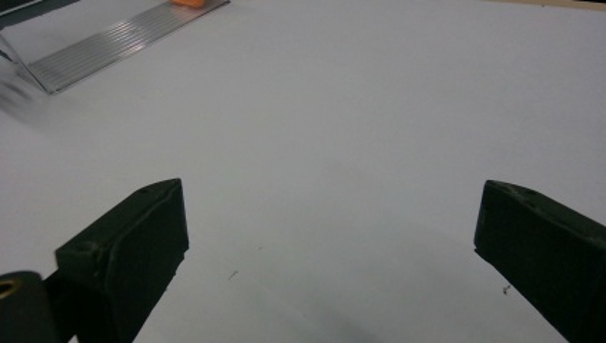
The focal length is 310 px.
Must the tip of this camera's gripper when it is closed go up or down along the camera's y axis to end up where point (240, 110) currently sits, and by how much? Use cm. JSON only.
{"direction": "up", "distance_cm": 5.5}

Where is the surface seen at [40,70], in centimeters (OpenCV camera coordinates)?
(-28.3, -10.8, 33.4)

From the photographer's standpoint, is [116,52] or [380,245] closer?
[380,245]

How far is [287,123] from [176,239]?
0.546 feet

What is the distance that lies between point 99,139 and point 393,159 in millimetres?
225

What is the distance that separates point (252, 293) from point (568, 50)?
317 mm

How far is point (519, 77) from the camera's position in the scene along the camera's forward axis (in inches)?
9.59

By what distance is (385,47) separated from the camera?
0.971ft

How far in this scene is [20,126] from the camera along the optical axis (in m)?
0.27

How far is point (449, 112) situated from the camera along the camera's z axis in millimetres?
225

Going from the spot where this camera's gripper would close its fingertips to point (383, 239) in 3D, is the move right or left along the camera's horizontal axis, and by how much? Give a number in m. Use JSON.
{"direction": "right", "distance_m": 0.034}

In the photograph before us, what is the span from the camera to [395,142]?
0.689ft

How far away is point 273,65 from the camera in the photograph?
0.970 feet

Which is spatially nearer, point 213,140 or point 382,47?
point 213,140

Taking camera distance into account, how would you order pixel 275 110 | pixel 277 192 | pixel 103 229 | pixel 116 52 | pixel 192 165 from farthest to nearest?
1. pixel 116 52
2. pixel 275 110
3. pixel 192 165
4. pixel 277 192
5. pixel 103 229

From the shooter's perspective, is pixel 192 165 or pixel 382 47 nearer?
pixel 192 165

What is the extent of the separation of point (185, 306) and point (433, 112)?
0.20 metres

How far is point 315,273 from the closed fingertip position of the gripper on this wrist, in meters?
0.06

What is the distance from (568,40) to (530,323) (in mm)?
266

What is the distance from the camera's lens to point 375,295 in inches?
5.68

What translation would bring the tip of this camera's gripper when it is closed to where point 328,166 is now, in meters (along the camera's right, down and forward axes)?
(0.008, -0.009, 0.089)

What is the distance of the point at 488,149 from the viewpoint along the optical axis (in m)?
0.20

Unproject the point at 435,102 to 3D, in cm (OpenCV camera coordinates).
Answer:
(10.0, -5.2, 23.4)

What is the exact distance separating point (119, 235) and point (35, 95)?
345 mm

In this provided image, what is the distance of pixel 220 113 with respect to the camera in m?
0.25

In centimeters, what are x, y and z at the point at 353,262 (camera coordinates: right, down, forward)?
(2.6, 4.6, 15.6)

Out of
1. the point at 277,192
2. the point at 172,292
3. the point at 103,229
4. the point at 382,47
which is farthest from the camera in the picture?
the point at 382,47
